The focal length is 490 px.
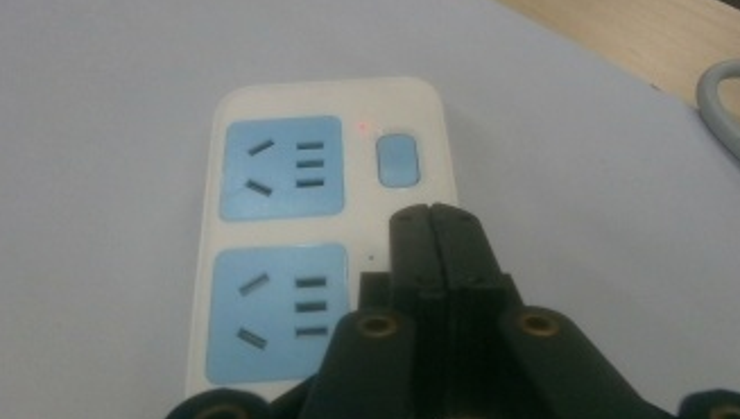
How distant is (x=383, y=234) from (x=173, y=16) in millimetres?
152

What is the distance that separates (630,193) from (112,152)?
18.9 cm

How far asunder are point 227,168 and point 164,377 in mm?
64

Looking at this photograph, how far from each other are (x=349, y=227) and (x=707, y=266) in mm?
121

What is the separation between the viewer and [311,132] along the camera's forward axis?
0.492 feet

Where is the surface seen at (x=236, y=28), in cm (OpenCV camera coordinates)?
(-5.7, -7.8, 21.3)

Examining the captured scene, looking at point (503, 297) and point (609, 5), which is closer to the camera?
point (503, 297)

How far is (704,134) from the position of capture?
184 millimetres

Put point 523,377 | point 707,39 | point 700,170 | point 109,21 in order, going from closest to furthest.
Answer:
point 523,377 < point 700,170 < point 109,21 < point 707,39

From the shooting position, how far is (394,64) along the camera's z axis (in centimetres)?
20.2

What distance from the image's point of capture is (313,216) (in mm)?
136

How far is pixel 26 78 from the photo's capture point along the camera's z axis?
7.93 inches

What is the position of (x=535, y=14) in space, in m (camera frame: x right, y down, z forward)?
(0.083, -0.098, 0.244)

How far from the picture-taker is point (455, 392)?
7.9cm

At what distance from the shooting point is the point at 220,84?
0.20 metres

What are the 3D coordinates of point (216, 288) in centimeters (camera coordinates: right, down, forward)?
(-3.9, 2.0, 12.7)

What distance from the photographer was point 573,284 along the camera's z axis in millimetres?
157

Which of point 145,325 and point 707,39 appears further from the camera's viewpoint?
point 707,39

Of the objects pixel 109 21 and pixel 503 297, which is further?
pixel 109 21

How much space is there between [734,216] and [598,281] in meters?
0.06

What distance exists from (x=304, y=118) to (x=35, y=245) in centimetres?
10.1

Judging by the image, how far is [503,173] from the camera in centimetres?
17.7

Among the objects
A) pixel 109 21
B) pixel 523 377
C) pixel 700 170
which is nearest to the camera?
pixel 523 377
